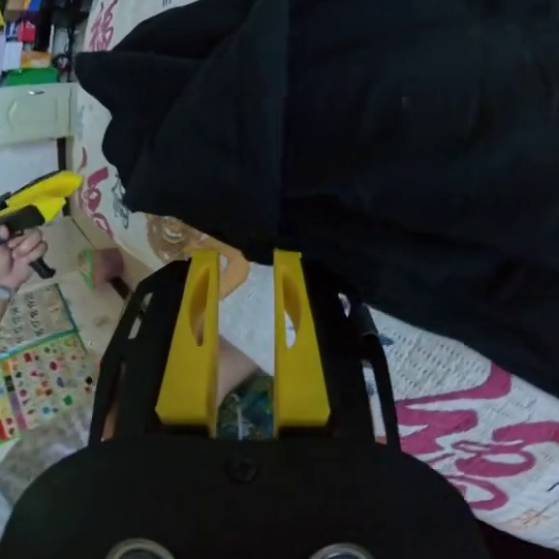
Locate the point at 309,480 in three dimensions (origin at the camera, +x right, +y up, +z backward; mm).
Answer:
(7, -39, -46)

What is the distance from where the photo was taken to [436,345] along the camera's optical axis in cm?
13.7

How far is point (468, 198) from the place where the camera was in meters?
0.10

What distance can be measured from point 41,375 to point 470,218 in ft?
4.80

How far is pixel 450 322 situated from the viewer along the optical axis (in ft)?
0.41

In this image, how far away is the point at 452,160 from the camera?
0.10 m

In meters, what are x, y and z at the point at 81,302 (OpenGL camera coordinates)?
(-1.107, -0.151, -1.279)

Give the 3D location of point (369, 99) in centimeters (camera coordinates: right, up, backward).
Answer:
(4.3, 8.0, -10.4)

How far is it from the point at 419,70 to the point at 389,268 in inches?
3.71

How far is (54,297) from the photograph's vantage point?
1.24 meters

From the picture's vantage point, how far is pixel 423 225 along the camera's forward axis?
117 mm

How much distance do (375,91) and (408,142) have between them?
0.090 feet

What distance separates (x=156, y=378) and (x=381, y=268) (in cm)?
11.4

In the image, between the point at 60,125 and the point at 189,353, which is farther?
the point at 60,125

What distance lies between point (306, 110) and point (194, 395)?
0.13m

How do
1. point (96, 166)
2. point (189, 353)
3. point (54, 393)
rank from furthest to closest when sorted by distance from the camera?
point (54, 393)
point (96, 166)
point (189, 353)

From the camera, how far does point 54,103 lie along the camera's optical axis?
1.05 metres

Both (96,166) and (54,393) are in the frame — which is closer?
(96,166)

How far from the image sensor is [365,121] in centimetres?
11.0

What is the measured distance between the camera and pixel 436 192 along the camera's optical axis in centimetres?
10.7

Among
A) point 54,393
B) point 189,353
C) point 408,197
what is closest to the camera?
point 189,353

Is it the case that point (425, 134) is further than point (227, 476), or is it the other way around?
point (425, 134)

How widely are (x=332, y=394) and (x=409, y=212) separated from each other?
0.09m
